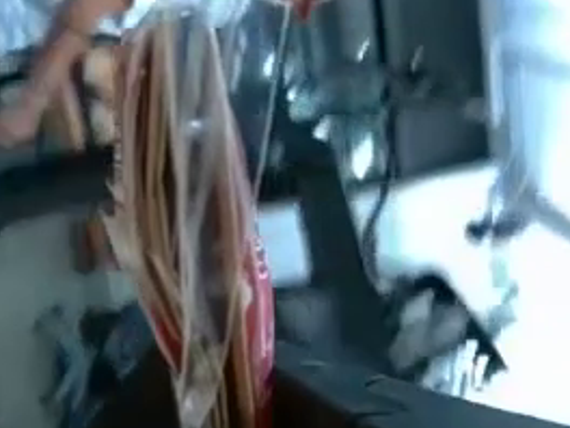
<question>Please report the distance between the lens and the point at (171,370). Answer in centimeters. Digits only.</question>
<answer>8.7</answer>
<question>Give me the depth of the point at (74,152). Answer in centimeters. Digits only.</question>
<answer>58.0</answer>
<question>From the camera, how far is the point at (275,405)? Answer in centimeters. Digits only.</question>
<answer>8.5</answer>
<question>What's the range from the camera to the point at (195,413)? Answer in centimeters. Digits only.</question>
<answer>7.8</answer>
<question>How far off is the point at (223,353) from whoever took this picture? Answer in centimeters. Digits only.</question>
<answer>8.6</answer>
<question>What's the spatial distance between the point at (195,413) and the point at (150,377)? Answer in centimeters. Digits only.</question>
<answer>1.2</answer>
